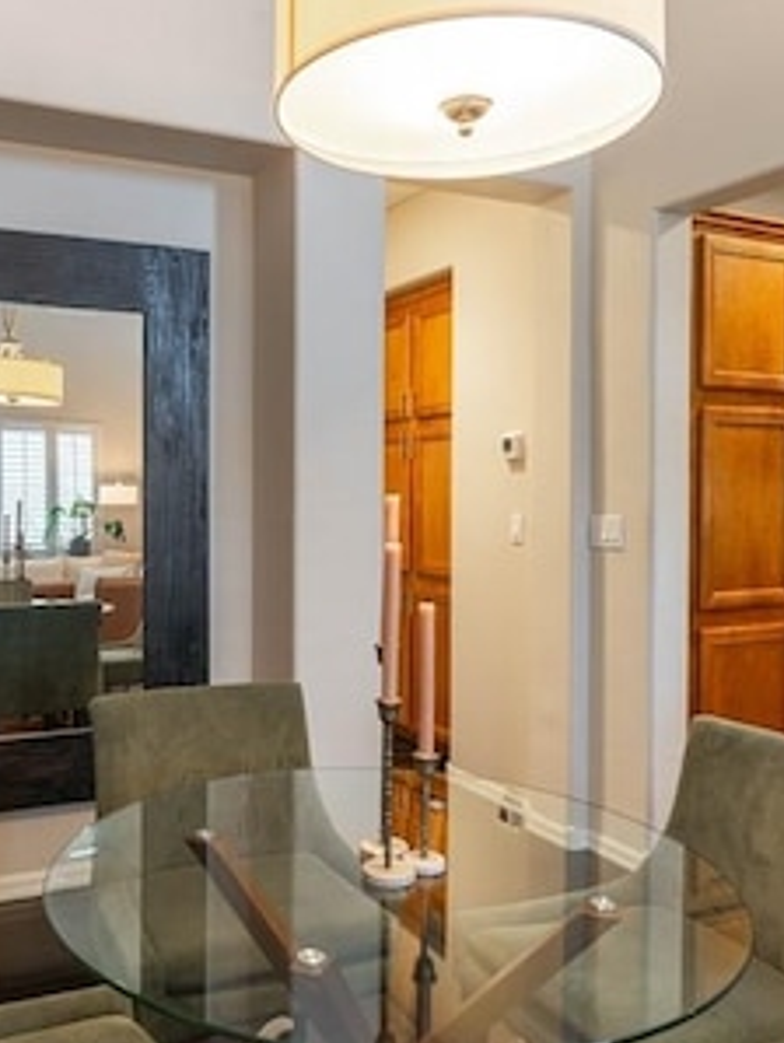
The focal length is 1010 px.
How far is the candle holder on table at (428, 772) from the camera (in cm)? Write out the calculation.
Opposite edges: (431, 753), (430, 879)
True span ~ 24.6 cm
Span in pixels = sqrt((431 - 430)**2 + (879 - 753)**2) = 126 px
Distance from the camera = focal length * true span / span in pixels = 1010 * 24.6 / 126 = 197.2 cm
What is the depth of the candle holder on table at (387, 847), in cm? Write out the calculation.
Opposite edges: (377, 701), (400, 891)
True span ~ 34.9 cm
Span in pixels = sqrt((400 - 377)**2 + (891 - 701)**2) = 191 px
Distance from the camera = focal length * true span / span in pixels = 1010 * 34.9 / 191 = 184.5 cm
